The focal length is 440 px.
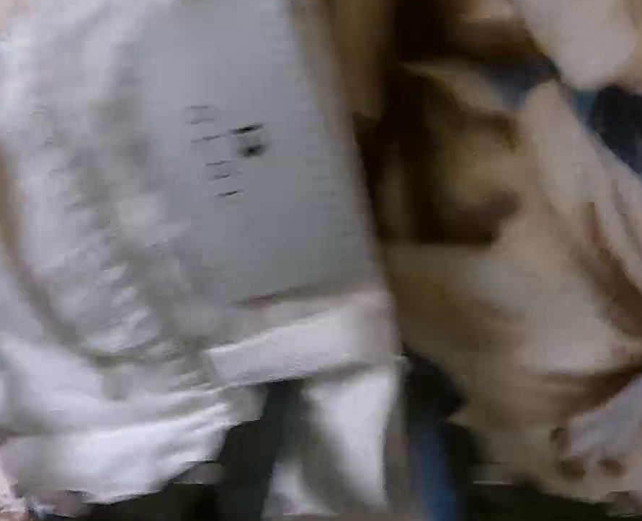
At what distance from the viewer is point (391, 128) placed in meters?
0.133

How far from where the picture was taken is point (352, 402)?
0.124 meters

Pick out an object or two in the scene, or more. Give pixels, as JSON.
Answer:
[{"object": "folded pants", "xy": [122, 220]}]

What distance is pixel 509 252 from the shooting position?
126 mm

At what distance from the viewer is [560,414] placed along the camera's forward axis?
0.421 feet

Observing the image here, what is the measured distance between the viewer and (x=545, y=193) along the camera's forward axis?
11.8 centimetres

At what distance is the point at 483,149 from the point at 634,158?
0.045 metres

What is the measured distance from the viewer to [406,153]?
0.132 meters

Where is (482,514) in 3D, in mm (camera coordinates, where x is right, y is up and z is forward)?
(29, -46, 68)

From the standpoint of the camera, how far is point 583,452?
0.127 meters

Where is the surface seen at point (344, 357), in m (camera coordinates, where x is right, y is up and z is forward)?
(0.006, -0.026, 0.120)

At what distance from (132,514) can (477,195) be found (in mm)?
121

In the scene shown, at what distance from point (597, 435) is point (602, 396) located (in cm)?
1.6

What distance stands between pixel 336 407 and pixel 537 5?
0.430ft

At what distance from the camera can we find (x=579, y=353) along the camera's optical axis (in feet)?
0.399
